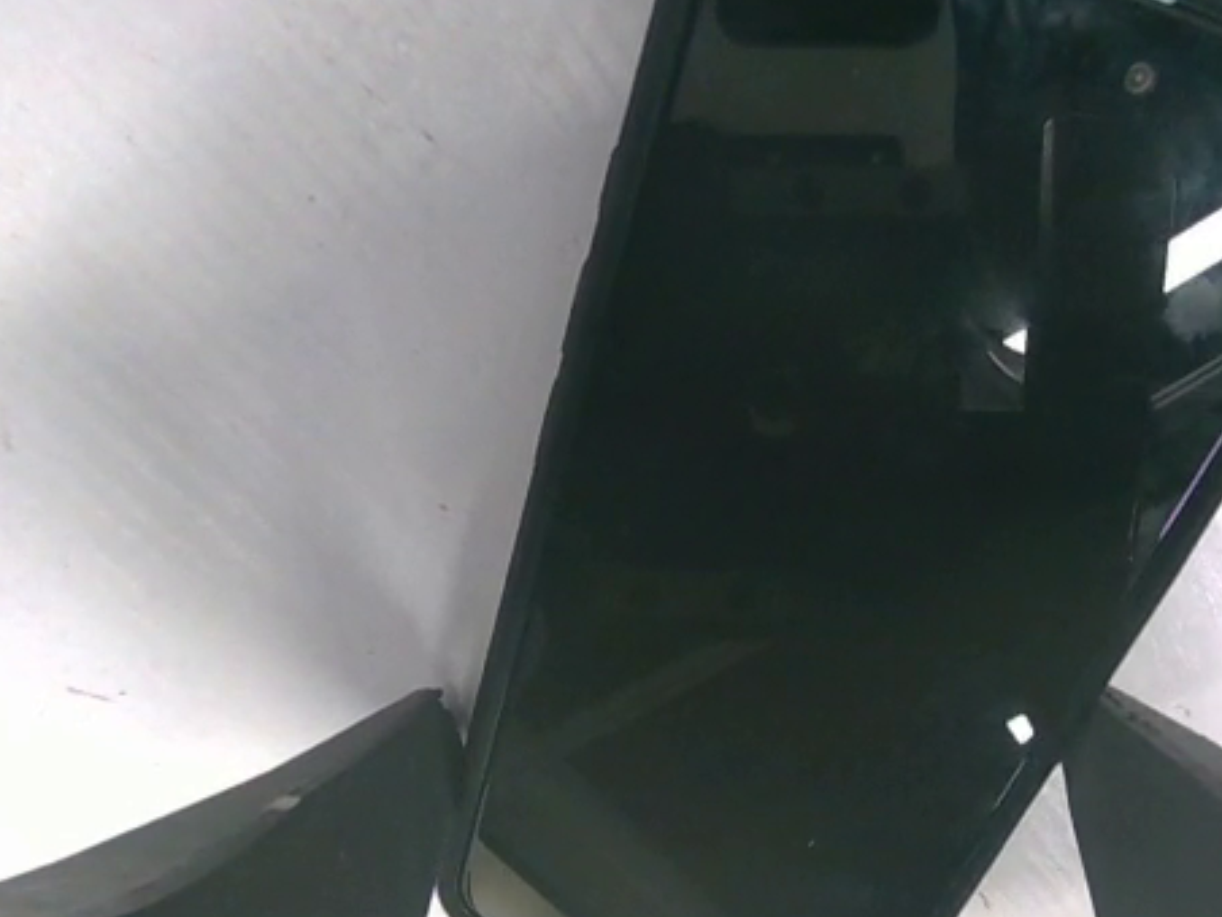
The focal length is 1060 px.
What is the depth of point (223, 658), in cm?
14.4
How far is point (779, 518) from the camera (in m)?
0.127
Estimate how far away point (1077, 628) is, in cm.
13.5
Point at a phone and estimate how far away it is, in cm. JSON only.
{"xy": [990, 223], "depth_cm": 11.0}
